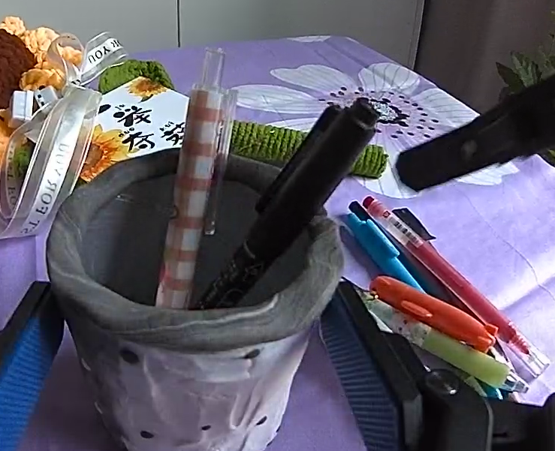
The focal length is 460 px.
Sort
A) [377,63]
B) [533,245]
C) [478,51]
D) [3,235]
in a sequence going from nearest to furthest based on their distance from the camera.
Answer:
1. [3,235]
2. [533,245]
3. [377,63]
4. [478,51]

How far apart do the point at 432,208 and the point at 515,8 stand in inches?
26.53

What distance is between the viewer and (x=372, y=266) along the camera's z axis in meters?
0.244

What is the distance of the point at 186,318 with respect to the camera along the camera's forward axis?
0.089 metres

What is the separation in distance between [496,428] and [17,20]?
1.489 ft

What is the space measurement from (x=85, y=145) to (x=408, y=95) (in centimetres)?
31.6

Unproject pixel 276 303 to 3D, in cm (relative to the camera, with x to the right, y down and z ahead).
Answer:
(0.0, 1.6, 9.6)

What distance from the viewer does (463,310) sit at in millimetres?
215

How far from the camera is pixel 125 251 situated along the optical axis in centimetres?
13.1

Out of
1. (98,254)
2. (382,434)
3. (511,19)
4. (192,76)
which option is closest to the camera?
(382,434)

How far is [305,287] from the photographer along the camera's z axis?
10.1cm

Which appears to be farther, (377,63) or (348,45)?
(348,45)

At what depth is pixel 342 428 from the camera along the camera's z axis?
0.563ft

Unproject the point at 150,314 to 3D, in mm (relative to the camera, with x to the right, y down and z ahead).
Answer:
(-25, 18, 88)

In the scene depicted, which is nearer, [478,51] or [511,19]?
[511,19]

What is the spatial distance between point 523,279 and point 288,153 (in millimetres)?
171

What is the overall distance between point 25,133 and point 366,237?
0.682 ft

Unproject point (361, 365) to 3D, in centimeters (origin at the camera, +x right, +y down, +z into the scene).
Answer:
(1.9, 3.0, 9.5)

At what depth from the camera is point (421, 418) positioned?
0.254 feet

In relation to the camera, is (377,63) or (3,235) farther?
(377,63)

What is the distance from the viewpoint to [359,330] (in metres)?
0.100

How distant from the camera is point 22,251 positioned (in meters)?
0.222

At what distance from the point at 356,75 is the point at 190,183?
39.5 cm
